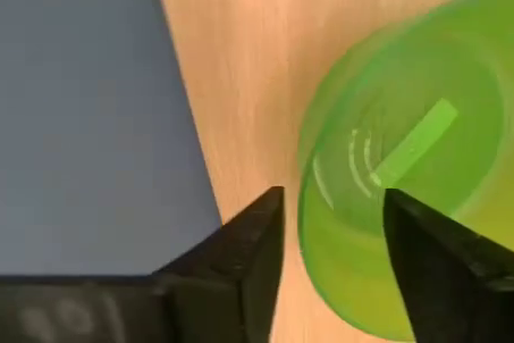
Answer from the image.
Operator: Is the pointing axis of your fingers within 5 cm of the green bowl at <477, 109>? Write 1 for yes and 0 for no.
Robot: 0
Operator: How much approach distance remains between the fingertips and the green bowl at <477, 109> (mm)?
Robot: Roughly 57 mm
